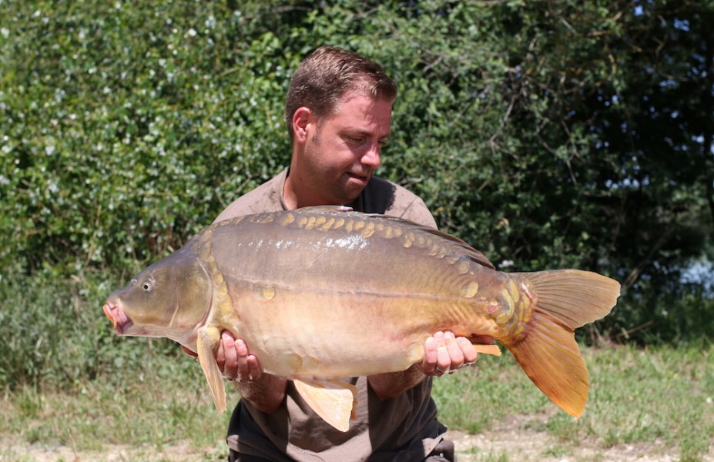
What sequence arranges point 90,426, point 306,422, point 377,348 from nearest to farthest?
1. point 377,348
2. point 306,422
3. point 90,426

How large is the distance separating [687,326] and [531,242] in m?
1.20

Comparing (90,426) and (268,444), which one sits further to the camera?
(90,426)

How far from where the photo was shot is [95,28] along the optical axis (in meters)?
5.92

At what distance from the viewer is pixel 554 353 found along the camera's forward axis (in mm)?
2127

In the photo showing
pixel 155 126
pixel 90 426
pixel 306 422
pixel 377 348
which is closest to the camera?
pixel 377 348

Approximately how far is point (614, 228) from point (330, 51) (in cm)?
430

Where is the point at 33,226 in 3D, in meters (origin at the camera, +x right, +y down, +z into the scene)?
(-2.09, -0.03, 5.43)

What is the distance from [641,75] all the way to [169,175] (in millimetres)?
3322

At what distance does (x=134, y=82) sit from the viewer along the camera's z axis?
5.68m

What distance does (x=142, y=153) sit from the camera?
17.3 feet

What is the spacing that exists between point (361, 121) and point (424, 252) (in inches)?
22.0

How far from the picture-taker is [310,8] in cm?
631

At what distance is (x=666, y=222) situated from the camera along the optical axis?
6.68 m

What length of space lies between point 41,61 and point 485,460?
4222 mm

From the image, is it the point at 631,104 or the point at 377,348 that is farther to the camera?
the point at 631,104

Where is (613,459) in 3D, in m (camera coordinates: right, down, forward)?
(1.15, 1.03, 3.78)

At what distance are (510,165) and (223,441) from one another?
278cm

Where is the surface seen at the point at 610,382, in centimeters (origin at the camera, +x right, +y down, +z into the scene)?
(144, 86, 476)

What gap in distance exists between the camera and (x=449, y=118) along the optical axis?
5.61 m

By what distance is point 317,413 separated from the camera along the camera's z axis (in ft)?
7.66

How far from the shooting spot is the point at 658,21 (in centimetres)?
598
